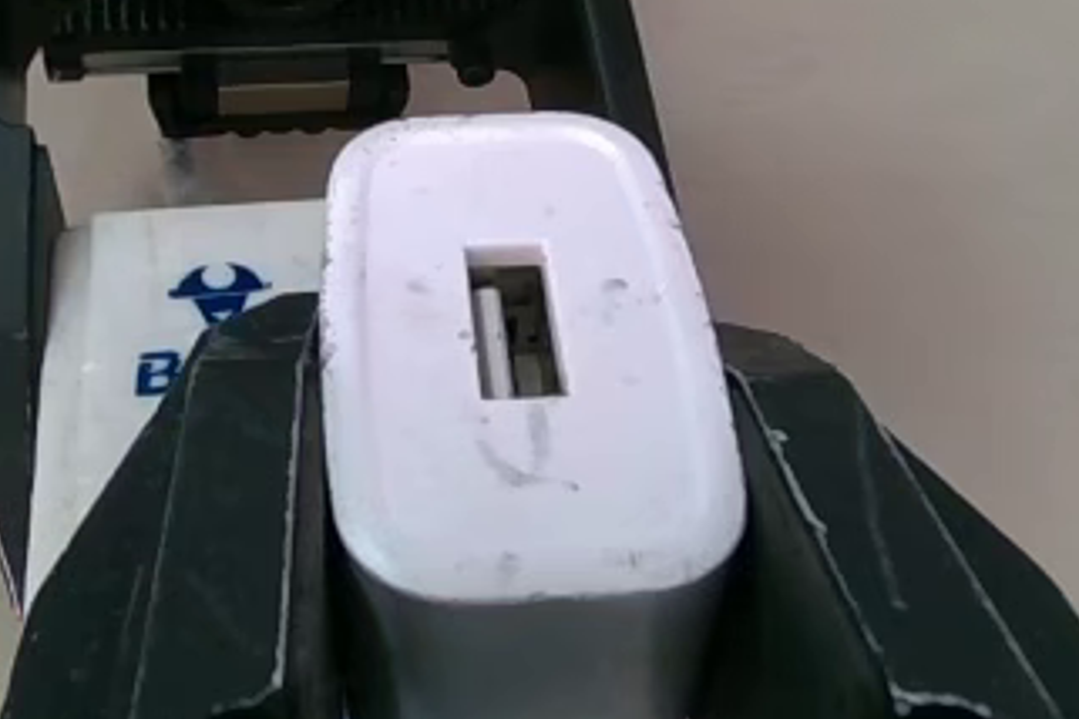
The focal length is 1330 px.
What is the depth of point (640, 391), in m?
0.08
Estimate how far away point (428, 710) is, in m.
0.07
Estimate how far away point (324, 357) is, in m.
0.08
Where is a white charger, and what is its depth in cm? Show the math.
Position in the image: (529, 441)
Edge pixels: (337, 526), (743, 500)
Size in the image = √((743 − 337)² + (526 − 500)²) = 407 px
Physical size ≈ 2.2 cm
Depth = focal length × physical size / size in the image = 1330 × 2.2 / 407 = 7.2 cm
